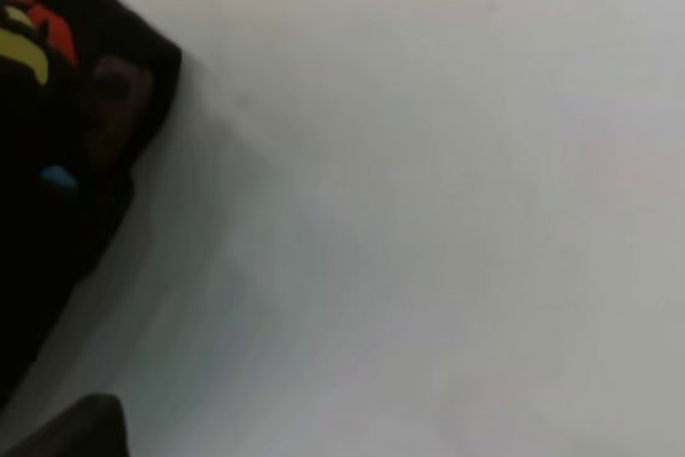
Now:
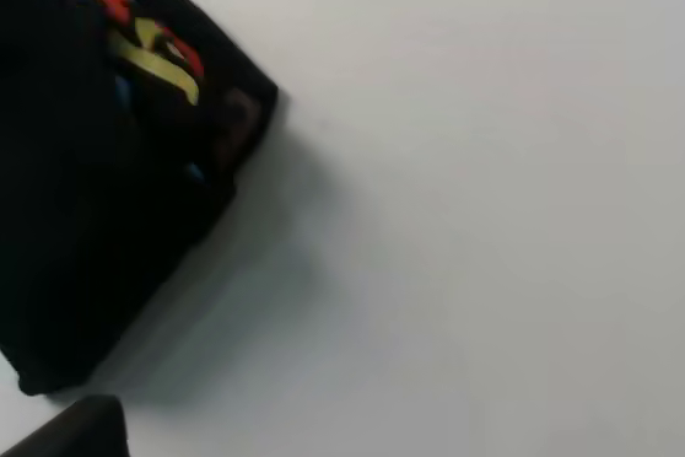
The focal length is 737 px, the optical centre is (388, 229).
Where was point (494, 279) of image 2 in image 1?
[481, 309]
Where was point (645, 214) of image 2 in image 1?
[681, 206]
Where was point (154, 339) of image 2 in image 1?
[56, 413]
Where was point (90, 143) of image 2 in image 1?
out of view
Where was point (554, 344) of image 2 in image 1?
[568, 392]
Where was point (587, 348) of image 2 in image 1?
[614, 395]
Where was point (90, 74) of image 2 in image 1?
out of view
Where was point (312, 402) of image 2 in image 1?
out of view
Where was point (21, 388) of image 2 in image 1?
out of view
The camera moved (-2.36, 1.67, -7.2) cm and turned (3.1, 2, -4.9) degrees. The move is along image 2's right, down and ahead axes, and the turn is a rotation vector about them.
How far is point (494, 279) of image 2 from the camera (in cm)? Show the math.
Match in image 1: (481, 309)
Lens distortion: small
Without the rotation = (481, 309) rotated by (-3.1, -2, 4.9) degrees = (447, 356)
Disparity in y = 356 − 279 = 77 px
Pixels from centre = 356 − 229 = 127 px
Depth = (focal length × move down − pixels from centre × move ahead) ÷ disparity = (737 × 1.67 − 127 × (-7.2)) ÷ 77 = (1230.79 − (-914.4)) ÷ 77 = 2145.19 ÷ 77 = 27.9 cm
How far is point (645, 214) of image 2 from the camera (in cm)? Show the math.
Match in image 1: (681, 206)
Lens distortion: small
Without the rotation = (681, 206) rotated by (-3.1, -2, 4.9) degrees = (651, 270)
Disparity in y = 270 − 214 = 56 px
Pixels from centre = 270 − 229 = 41 px
Depth = (focal length × move down − pixels from centre × move ahead) ÷ disparity = (737 × 1.67 − 41 × (-7.2)) ÷ 56 = (1230.79 − (-295.2)) ÷ 56 = 1525.99 ÷ 56 = 27.2 cm
